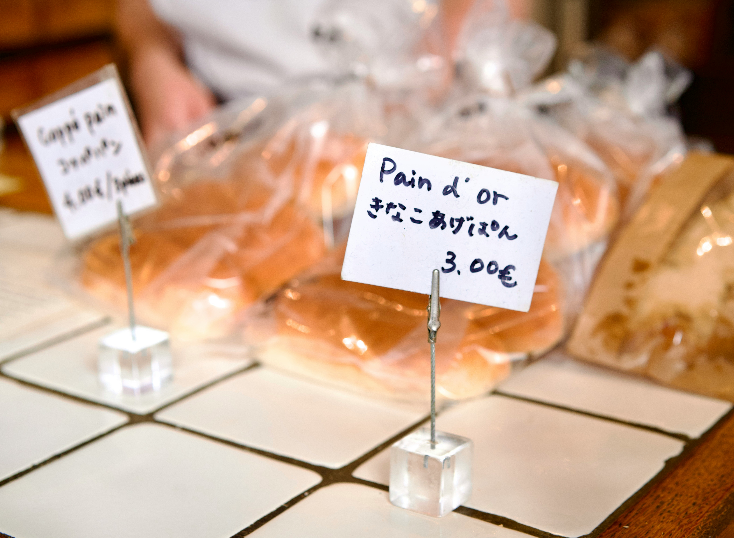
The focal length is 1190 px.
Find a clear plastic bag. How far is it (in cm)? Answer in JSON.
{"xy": [469, 331], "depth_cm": 65.0}
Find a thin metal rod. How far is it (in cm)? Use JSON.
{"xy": [432, 341], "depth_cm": 55.1}
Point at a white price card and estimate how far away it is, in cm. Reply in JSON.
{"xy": [448, 228], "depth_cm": 53.8}
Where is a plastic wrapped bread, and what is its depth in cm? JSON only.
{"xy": [398, 334], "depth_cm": 64.9}
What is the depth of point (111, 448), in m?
0.594
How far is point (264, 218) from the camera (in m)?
0.769
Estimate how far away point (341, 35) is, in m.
0.832
